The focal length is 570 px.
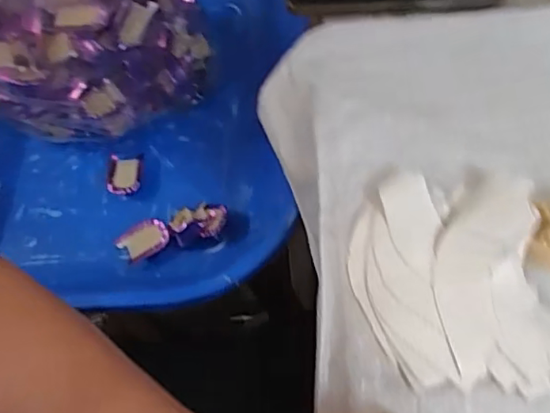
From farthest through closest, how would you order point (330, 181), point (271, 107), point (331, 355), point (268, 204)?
1. point (268, 204)
2. point (271, 107)
3. point (330, 181)
4. point (331, 355)

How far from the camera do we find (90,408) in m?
0.276

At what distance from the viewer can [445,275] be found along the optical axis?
0.317m

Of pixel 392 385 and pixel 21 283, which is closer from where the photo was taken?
pixel 392 385

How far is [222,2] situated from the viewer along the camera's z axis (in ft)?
2.644

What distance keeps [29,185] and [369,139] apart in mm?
511

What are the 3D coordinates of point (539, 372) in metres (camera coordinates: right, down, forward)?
(0.138, 0.087, 0.290)

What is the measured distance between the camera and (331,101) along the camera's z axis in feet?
1.253

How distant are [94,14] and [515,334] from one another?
0.454 m

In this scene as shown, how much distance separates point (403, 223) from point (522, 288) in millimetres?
75

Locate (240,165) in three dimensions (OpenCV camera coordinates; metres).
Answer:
(-0.040, -0.050, 0.693)

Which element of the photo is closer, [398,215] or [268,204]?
[398,215]

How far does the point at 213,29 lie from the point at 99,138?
21.1 cm

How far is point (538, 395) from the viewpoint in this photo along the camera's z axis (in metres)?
0.285

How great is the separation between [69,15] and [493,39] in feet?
1.245

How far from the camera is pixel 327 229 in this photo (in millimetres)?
353

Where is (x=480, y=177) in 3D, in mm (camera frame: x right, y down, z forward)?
(126, -17, 340)

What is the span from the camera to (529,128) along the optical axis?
36.8 cm

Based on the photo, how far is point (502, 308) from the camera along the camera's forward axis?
304 millimetres

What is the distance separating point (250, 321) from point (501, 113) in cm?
56.7

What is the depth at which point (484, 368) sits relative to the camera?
11.50 inches

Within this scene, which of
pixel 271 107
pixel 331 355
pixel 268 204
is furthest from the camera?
pixel 268 204

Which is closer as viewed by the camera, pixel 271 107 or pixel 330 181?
pixel 330 181
